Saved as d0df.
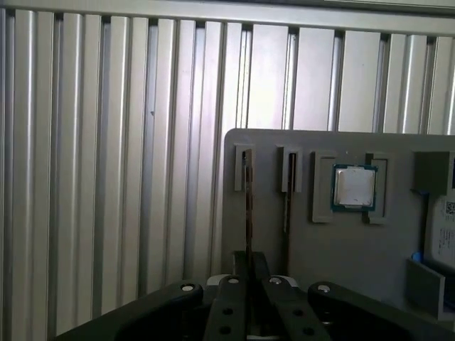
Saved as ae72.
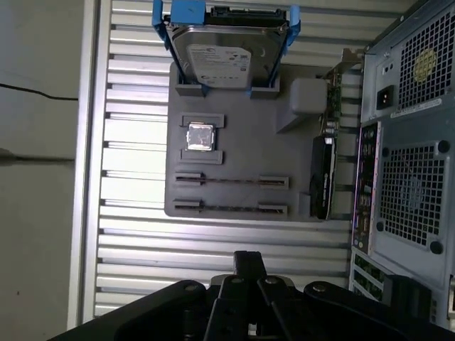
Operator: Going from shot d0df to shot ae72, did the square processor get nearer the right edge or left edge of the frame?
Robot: left edge
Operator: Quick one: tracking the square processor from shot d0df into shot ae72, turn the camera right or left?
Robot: left
